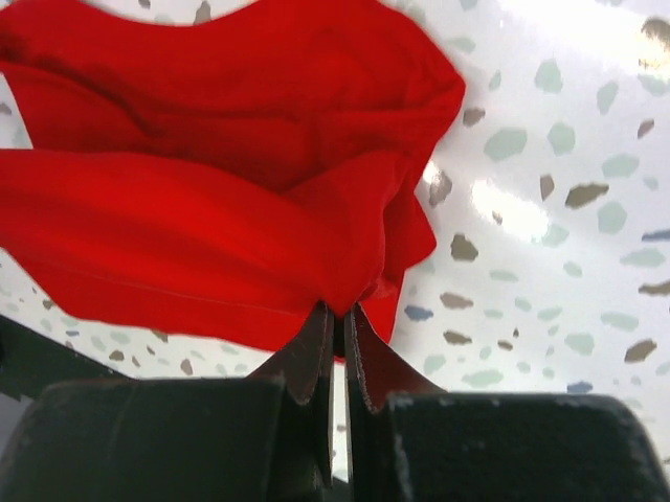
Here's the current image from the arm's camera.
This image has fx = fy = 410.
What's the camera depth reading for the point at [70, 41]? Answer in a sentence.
Seen from the camera, the point at [70, 41] lies at a depth of 226 millimetres.

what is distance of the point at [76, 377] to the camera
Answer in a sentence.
From where the picture was taken, the point at [76, 377] is about 407 millimetres away.

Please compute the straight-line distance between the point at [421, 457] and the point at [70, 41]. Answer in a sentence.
The real-world distance between the point at [421, 457] and the point at [70, 41] is approximately 285 millimetres.

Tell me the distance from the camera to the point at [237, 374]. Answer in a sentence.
The depth of the point at [237, 374] is 352 millimetres.

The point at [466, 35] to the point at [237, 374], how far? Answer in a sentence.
The vector from the point at [466, 35] to the point at [237, 374] has a length of 300 millimetres.

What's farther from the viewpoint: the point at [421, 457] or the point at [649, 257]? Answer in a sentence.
Depth comparison of the point at [421, 457] and the point at [649, 257]: the farther is the point at [649, 257].

